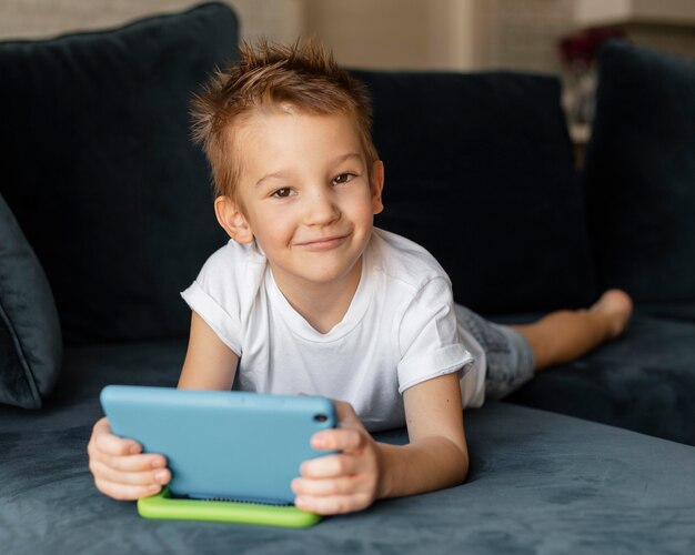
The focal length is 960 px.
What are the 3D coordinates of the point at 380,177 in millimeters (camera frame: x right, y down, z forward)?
(42, -128, 1222)

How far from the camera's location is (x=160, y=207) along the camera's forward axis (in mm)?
1759

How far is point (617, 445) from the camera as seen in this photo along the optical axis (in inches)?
46.3

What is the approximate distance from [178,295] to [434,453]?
0.87m

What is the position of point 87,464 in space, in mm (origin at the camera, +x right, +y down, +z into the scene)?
(-302, 217, 1106)

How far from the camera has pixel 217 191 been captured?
125 centimetres

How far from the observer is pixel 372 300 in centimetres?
125

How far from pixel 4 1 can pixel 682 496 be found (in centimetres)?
297

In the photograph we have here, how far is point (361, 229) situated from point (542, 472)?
345mm

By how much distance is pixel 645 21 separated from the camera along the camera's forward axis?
438cm

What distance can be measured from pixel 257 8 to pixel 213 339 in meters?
2.75

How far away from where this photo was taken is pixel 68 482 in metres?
1.04

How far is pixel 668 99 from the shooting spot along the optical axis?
7.32ft

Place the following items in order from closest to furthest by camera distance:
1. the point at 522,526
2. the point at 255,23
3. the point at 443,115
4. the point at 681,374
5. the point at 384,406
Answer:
the point at 522,526, the point at 384,406, the point at 681,374, the point at 443,115, the point at 255,23

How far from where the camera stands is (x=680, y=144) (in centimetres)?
223

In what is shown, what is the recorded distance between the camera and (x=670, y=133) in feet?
7.31

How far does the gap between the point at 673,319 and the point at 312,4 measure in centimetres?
251

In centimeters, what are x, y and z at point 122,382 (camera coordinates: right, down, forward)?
(-34, 16, 146)

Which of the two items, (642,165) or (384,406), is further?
(642,165)

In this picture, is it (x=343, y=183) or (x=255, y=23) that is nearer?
(x=343, y=183)

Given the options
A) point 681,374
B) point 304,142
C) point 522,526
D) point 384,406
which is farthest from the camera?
point 681,374

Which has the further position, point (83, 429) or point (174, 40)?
point (174, 40)

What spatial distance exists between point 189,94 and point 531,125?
780mm
